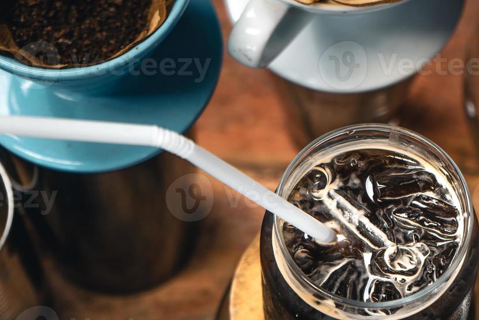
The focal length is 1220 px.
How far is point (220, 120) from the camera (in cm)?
63.9
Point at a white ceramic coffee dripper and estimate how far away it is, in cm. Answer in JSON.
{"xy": [339, 33], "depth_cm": 54.4}
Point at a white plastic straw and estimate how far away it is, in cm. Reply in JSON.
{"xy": [169, 146], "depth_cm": 40.5}
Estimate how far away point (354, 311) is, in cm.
42.5
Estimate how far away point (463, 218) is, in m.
0.450
